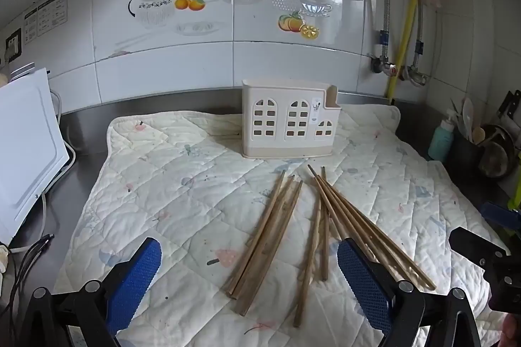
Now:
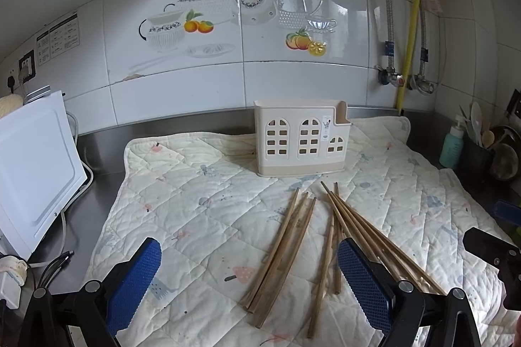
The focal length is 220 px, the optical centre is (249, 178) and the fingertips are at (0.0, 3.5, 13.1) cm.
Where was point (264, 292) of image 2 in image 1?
[248, 277]
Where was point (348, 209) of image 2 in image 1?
[336, 194]
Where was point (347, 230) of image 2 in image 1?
[335, 216]
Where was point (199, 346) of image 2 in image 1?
[180, 334]
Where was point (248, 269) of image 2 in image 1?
[232, 253]
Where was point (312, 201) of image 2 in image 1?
[298, 184]
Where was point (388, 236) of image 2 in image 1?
[377, 223]
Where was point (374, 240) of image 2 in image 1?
[362, 227]
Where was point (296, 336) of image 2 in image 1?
[282, 324]
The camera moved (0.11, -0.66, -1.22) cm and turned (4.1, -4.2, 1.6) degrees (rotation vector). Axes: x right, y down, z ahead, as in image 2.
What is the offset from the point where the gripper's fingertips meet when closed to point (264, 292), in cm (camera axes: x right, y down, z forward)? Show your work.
Match in image 1: (248, 277)
Lens distortion: too large to triangulate
Depth ≈ 22.2 cm
Right of the camera ≈ 1.7 cm
Down from the camera ≈ 12.8 cm
From the fingertips = (right, down, depth) − fingertips = (1.7, 12.8, 22.2) − (0.0, 3.5, 13.1) = (1.7, 9.3, 9.1) cm
If I closed now, would that point be between the fingertips? no
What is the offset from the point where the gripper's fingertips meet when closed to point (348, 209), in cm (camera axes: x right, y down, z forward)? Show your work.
Match in image 1: (336, 194)
Lens distortion: small
With the camera's turn undone = (336, 194) rotated by (-4.1, 4.2, -1.6) degrees = (357, 208)
Disparity in x = 357 − 348 = 9 px, too small to triangulate
Depth ≈ 32.6 cm
Right of the camera ≈ 15.9 cm
Down from the camera ≈ 4.9 cm
From the fingertips = (right, down, depth) − fingertips = (15.9, 4.9, 32.6) − (0.0, 3.5, 13.1) = (15.9, 1.4, 19.5) cm
If I closed now, would that point be between the fingertips? no
